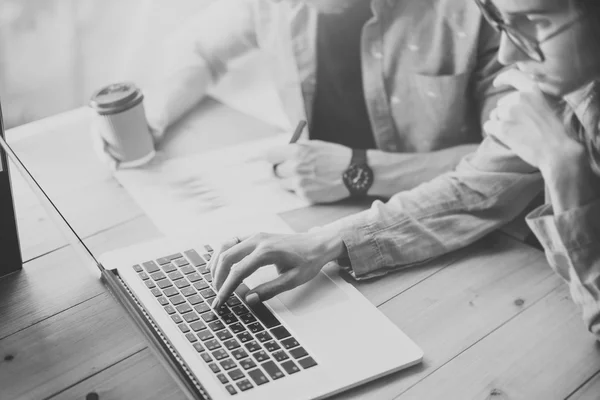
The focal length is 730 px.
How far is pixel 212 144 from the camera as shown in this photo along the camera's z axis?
122 cm

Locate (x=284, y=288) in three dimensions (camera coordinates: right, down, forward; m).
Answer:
(-0.02, 0.10, 0.85)

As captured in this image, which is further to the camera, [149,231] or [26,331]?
[149,231]

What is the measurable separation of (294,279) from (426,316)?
0.52 ft

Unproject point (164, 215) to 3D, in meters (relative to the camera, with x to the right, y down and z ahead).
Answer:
(-0.19, 0.02, 1.05)

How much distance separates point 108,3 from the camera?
1562 millimetres

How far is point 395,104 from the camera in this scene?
115 centimetres

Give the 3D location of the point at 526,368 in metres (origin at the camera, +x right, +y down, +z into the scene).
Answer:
(0.23, 0.17, 0.75)

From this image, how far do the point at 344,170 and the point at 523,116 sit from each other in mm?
346

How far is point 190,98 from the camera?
130 centimetres

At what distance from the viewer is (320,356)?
0.76 metres

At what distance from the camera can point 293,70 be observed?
1.26 metres

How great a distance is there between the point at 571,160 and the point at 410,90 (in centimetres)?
42

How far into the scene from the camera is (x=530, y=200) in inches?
38.3

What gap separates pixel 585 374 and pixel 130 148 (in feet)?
2.45

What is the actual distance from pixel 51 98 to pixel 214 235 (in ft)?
2.55

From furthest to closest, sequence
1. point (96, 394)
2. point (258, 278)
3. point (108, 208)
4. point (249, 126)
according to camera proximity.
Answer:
point (249, 126) → point (108, 208) → point (258, 278) → point (96, 394)

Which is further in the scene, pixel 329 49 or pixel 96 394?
pixel 329 49

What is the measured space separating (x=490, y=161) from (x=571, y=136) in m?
0.21

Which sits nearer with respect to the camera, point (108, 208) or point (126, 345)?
point (126, 345)

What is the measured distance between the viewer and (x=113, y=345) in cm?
78

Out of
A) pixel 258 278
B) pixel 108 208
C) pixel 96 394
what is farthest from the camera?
pixel 108 208

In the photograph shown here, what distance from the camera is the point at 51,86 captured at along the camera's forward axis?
5.13 feet
